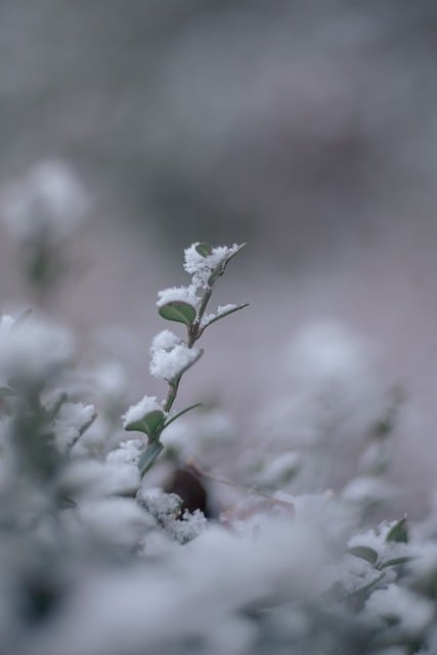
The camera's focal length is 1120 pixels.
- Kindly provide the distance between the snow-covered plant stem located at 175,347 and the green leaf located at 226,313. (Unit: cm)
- 2.4 cm.
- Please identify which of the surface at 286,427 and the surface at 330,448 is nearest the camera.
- The surface at 330,448.
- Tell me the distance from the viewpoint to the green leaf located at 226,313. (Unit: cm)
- 41.1 cm.
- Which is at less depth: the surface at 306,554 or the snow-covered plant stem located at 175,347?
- The surface at 306,554.
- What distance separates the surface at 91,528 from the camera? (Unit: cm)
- 34.6 cm.
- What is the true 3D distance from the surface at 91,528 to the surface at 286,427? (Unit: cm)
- 22.3 cm.
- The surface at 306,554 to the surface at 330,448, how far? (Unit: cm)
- 14.0 cm.
